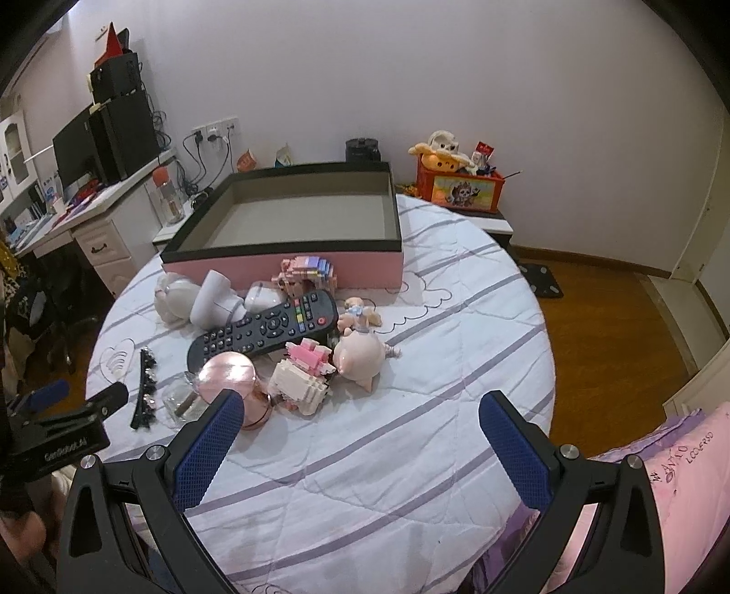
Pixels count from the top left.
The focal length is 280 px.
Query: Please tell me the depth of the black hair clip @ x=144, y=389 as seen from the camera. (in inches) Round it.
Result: about 8 in
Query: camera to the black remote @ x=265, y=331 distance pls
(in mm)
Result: about 229 mm
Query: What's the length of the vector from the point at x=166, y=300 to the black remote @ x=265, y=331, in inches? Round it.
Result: about 5 in
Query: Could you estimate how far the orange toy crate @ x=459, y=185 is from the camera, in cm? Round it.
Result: about 94 cm
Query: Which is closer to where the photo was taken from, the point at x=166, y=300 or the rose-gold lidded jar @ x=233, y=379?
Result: the rose-gold lidded jar @ x=233, y=379
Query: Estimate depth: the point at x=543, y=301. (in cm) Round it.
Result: about 123 cm
